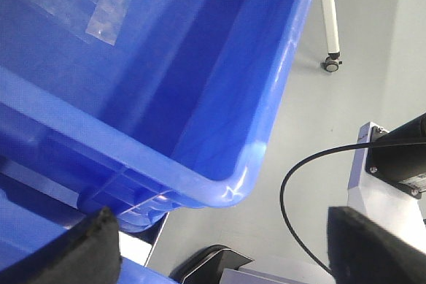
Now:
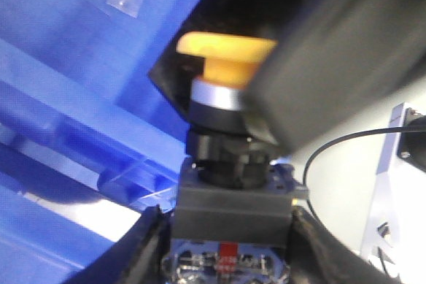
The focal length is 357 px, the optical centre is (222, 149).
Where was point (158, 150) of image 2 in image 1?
[137, 159]
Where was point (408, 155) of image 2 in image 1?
[375, 170]
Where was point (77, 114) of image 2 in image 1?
[61, 127]
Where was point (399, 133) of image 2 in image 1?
[367, 149]
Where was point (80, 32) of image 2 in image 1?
[60, 59]
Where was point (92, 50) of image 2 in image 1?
[72, 75]
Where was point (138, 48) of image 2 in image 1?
[117, 73]
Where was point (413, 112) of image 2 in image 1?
[379, 130]
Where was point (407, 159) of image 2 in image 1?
[375, 174]
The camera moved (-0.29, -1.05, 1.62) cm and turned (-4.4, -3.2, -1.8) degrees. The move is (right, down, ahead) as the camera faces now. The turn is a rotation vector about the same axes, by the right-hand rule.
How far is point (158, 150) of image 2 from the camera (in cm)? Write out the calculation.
In image 1: (137, 159)
Lens distortion: small
With the camera's turn undone = (137, 159) rotated by (4.4, 3.2, 1.8) degrees = (158, 129)
Shift in y = 129 - 150 = -21 px
Pixels from centre = 129 - 149 = -20 px
Depth = (focal length * move down - pixels from centre * move ahead) / shift = (357 * (-1.05) - (-20) * 1.62) / (-21) = (-374.85 - (-32.4)) / (-21) = -342.45 / (-21) = 16.3 cm
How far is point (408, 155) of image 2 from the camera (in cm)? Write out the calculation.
In image 1: (375, 170)
Lens distortion: small
With the camera's turn undone = (375, 170) rotated by (4.4, 3.2, 1.8) degrees = (399, 148)
Shift in x = 399 - 408 = -9 px, too small to triangulate
Depth by eye: about 47.3 cm
